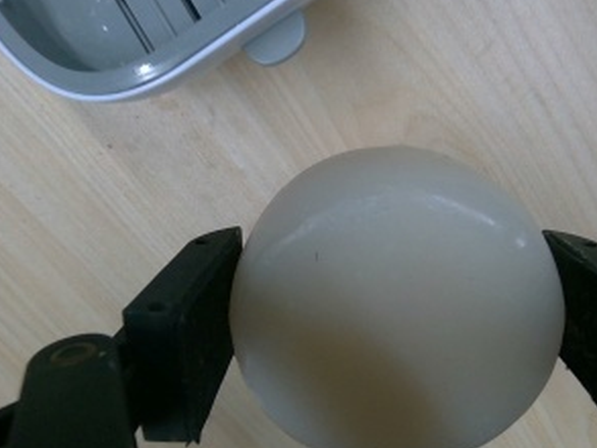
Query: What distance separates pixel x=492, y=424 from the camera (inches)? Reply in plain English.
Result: Pixel x=492, y=424 has a depth from the camera of 3 in.
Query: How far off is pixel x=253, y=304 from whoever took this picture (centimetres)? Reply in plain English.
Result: In this image, the depth of pixel x=253, y=304 is roughly 8 cm.
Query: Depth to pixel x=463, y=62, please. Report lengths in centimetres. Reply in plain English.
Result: Seen from the camera, pixel x=463, y=62 lies at a depth of 16 cm.
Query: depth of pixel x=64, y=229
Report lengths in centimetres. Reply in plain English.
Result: The camera is separated from pixel x=64, y=229 by 20 cm.
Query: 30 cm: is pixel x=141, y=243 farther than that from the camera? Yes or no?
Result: no
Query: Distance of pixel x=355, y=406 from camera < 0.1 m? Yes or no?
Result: yes
